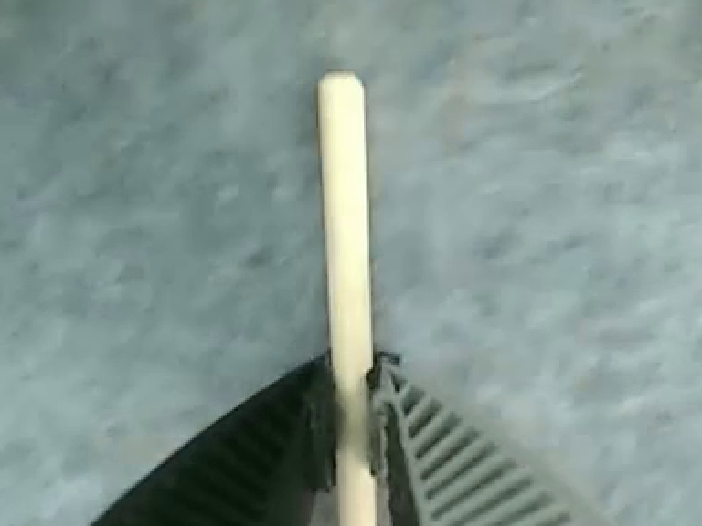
What is the depth value of point column 361, row 263? roughly 0.116 m
In this image, is point column 542, row 59 over 0.26 m away from the camera? Reply YES or NO. NO
Say the depth of point column 543, row 123. roughly 0.106 m
What is the depth value of point column 211, row 300? roughly 0.121 m
Quick one: depth of point column 512, row 466? roughly 0.100 m
What's the distance from my viewpoint to point column 680, row 187? roughly 0.108 m
What is the true 3D distance from point column 543, row 123 to point column 361, row 263? roughly 0.032 m
